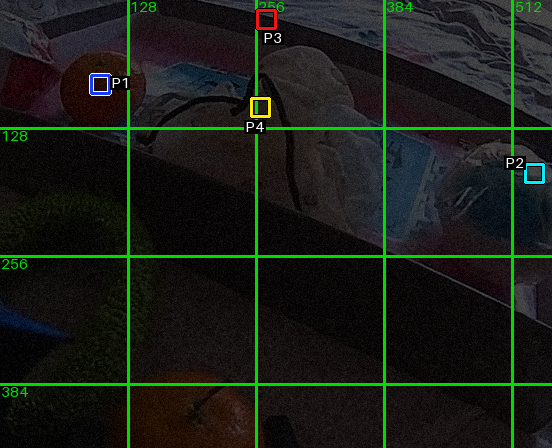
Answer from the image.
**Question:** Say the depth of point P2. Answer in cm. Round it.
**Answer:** 16

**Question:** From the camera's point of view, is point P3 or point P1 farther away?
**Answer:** point P3

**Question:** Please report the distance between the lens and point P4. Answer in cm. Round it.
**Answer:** 16

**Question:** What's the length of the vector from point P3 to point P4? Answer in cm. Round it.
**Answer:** 21

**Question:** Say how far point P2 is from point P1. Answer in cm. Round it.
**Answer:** 18

